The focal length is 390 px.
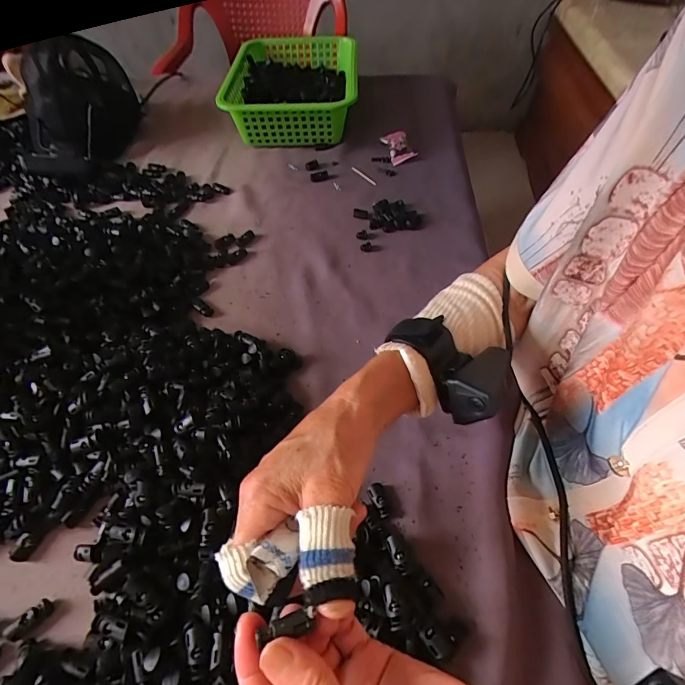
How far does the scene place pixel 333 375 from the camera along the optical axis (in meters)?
0.398

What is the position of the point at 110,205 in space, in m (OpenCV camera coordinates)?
(-0.341, -0.202, 0.572)

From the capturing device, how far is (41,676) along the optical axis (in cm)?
25.5

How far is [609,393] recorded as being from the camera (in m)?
0.242

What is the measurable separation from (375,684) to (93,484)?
26.6 centimetres

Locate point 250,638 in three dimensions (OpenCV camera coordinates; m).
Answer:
(-0.043, 0.137, 0.180)

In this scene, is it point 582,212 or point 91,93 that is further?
point 91,93

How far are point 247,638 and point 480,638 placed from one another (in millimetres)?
175

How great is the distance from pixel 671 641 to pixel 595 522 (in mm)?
75

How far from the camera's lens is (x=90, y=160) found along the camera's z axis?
0.592 metres

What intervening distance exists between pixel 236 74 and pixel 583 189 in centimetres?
64.1

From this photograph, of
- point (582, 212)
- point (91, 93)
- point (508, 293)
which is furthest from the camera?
point (91, 93)

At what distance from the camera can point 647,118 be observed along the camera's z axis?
0.194 meters

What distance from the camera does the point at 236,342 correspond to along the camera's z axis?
0.402 m

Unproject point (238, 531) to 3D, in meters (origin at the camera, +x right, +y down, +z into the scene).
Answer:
(-0.054, 0.098, 0.203)

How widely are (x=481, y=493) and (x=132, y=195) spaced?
60.4 cm

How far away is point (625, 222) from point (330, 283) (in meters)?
0.310

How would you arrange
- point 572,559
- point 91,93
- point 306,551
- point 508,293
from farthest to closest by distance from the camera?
1. point 91,93
2. point 508,293
3. point 572,559
4. point 306,551

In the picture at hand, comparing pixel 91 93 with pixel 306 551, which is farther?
pixel 91 93

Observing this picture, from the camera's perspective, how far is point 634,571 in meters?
0.219

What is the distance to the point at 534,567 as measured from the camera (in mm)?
287

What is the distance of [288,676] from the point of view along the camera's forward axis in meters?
0.168

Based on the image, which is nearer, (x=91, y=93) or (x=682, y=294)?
(x=682, y=294)
